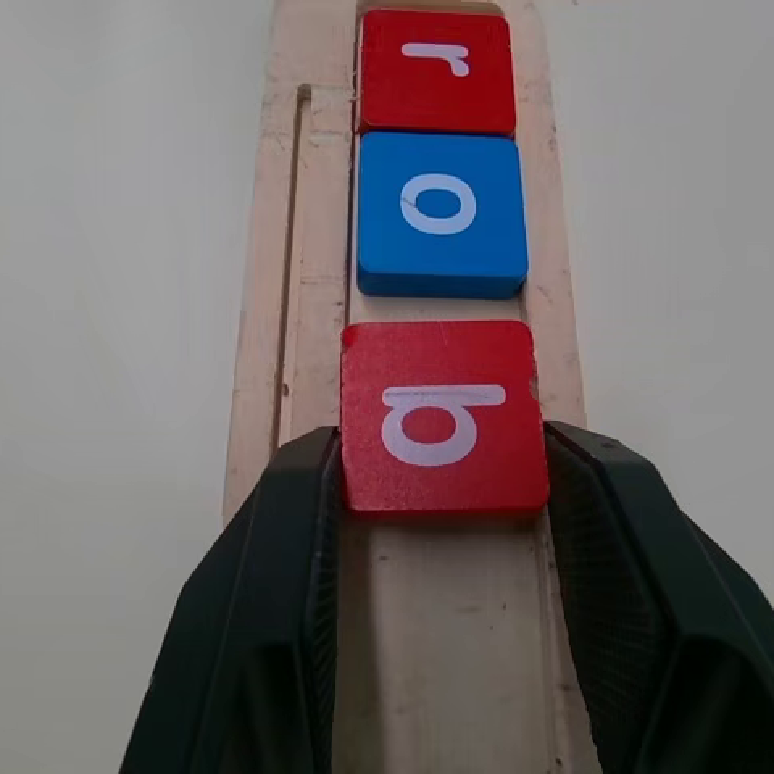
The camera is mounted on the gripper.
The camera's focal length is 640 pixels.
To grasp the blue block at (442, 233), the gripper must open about 30 millimeters.
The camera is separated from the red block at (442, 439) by 92 millimeters.
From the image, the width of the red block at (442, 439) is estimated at 30 millimeters.
